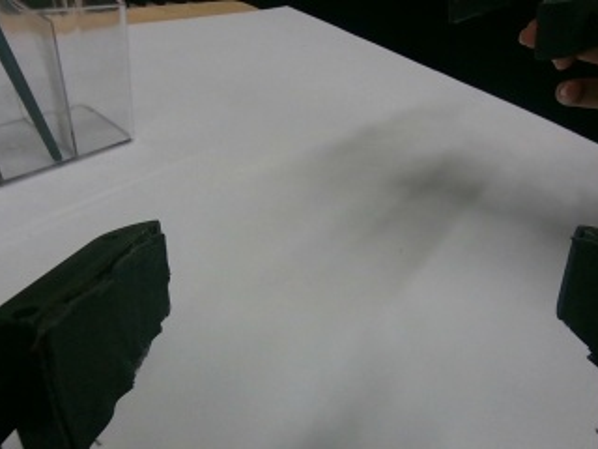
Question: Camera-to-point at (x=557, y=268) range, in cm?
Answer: 27.0

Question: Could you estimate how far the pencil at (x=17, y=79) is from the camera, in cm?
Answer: 20.4

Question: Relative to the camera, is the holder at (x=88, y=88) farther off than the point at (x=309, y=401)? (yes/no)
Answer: yes

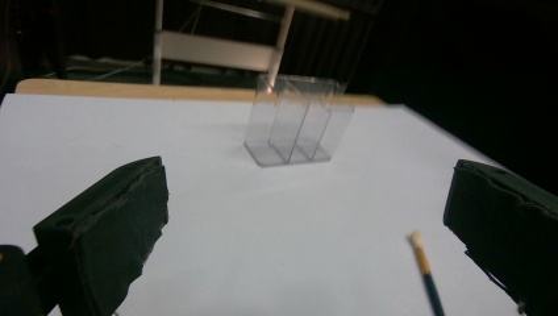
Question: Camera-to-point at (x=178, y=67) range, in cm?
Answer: 212.0

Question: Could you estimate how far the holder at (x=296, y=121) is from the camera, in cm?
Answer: 35.2

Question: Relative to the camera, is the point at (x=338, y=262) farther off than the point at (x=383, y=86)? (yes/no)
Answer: no

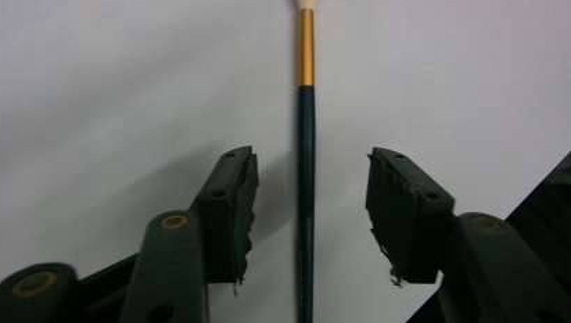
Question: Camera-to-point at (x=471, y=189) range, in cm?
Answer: 15.6

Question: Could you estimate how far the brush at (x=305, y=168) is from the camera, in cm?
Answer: 13.3

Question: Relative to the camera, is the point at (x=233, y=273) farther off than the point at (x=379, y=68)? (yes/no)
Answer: no

